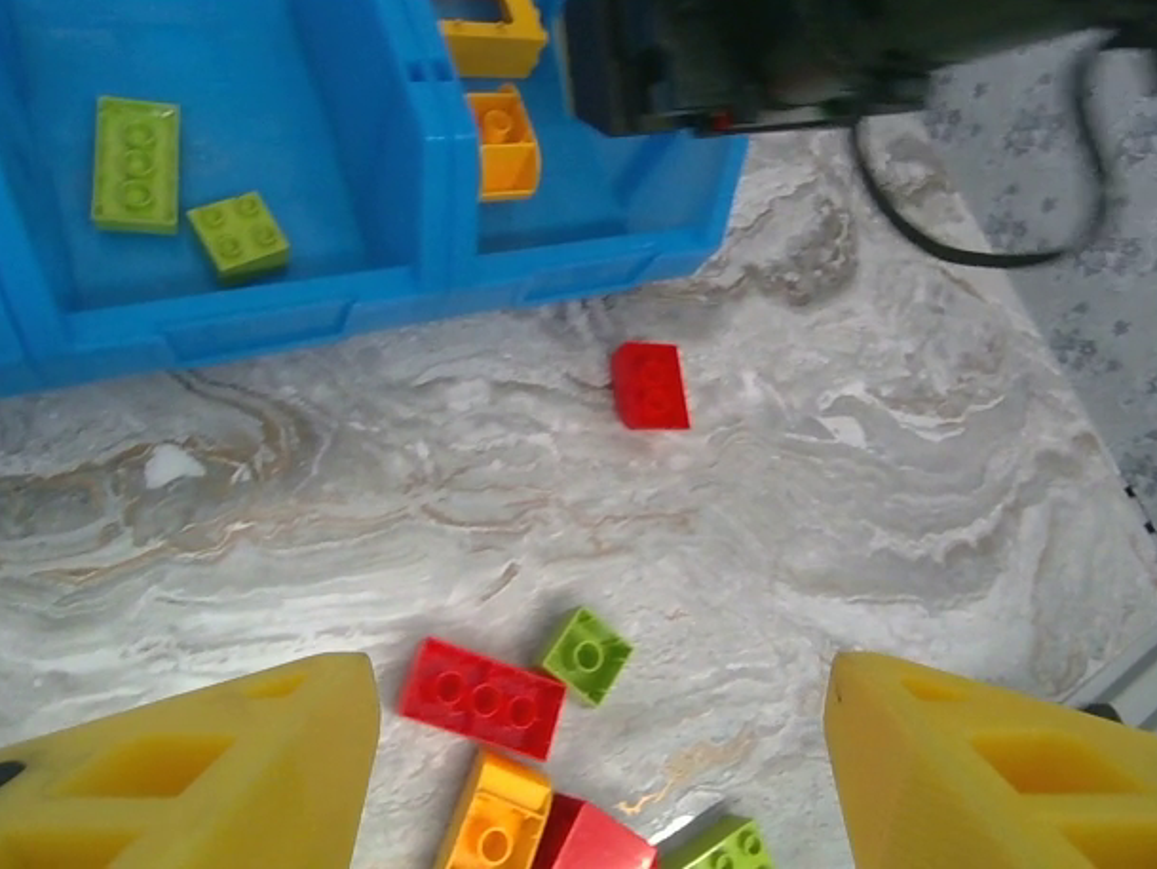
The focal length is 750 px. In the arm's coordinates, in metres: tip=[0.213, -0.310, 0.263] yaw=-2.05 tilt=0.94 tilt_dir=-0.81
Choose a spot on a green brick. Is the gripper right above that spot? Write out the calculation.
Green brick: at (135, 189)
Going straight down, the gripper lands at: (357, 728)
Offset right in the picture ≈ -0.126 m
Offset up in the picture ≈ 0.216 m
Picture right, in the arm's axes = (cos(yaw), sin(yaw)) = (cos(-2.05), sin(-2.05)) = (-0.461, -0.887)
Picture up, in the arm's axes = (-sin(yaw), cos(yaw)) = (0.887, -0.461)
Move = offset right × picture right + offset up × picture up = -0.126 × (-0.461, -0.887) + 0.216 × (0.887, -0.461) = (0.250, 0.012) m
Target = tip + move = (0.213, -0.310) + (0.250, 0.012) = (0.463, -0.298) m
Length of the move = √(0.250² + 0.012²) = 0.250 m
Lined up (within 0.02 m)? 0.250 ≥ 0.02, so no
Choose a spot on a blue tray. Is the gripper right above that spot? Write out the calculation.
Blue tray: at (304, 65)
Going straight down, the gripper lands at: (357, 728)
Offset right in the picture ≈ -0.071 m
Offset up in the picture ≈ 0.321 m
Picture right, in the arm's axes = (cos(yaw), sin(yaw)) = (cos(-2.05), sin(-2.05)) = (-0.461, -0.887)
Picture up, in the arm's axes = (-sin(yaw), cos(yaw)) = (0.887, -0.461)
Move = offset right × picture right + offset up × picture up = -0.071 × (-0.461, -0.887) + 0.321 × (0.887, -0.461) = (0.317, -0.085) m
Target = tip + move = (0.213, -0.310) + (0.317, -0.085) = (0.530, -0.395) m
Length of the move = √(0.317² + (-0.085)²) = 0.328 m
Lined up (within 0.02 m)? 0.328 ≥ 0.02, so no
